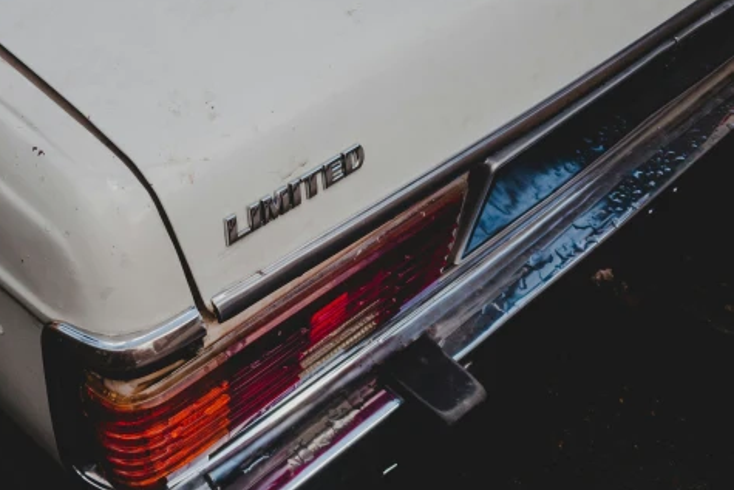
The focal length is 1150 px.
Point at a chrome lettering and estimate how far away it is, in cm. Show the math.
Pixel: (294, 193)
Endpoints: (224, 235), (363, 150)
Apparent size = sqrt((363 - 224)^2 + (235 - 150)^2) = 163 px
True size ≈ 14.5 cm
Distance = focal length * true size / apparent size = 1150 * 14.5 / 163 = 102.3 cm
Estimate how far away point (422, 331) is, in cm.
128.5
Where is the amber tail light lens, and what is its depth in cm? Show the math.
Pixel: (269, 351)
Endpoints: (105, 462), (464, 193)
Apparent size = sqrt((464 - 105)^2 + (462 - 193)^2) = 449 px
True size ≈ 42.7 cm
Distance = focal length * true size / apparent size = 1150 * 42.7 / 449 = 109.4 cm
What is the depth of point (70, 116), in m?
0.98
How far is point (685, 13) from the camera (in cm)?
132.0
